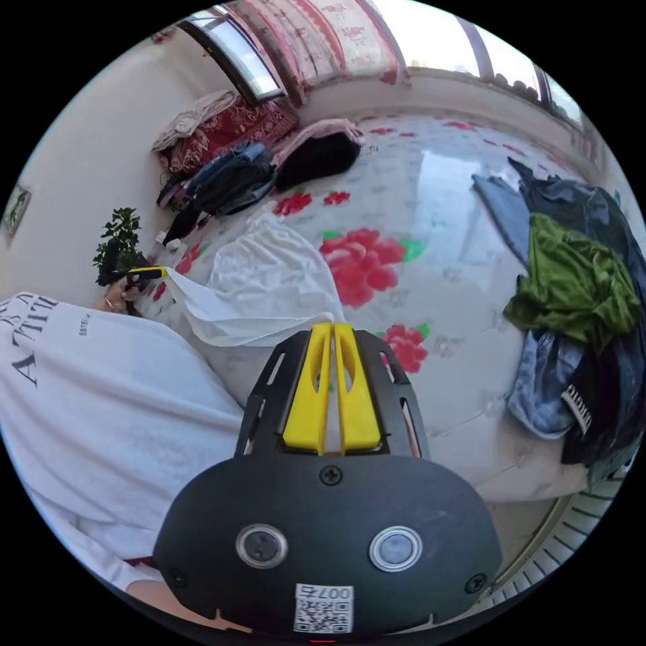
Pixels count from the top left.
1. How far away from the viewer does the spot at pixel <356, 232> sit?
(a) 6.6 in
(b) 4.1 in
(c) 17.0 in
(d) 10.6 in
(c)
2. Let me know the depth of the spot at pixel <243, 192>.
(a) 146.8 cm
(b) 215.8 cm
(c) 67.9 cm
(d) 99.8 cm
(c)
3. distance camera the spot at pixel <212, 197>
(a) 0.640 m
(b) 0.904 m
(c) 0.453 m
(a)
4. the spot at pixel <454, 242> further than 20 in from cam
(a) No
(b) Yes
(a)
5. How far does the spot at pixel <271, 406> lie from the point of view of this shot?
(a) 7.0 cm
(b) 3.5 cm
(a)
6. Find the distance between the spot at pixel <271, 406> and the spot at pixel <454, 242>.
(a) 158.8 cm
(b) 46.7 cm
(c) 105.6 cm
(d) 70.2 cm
(b)
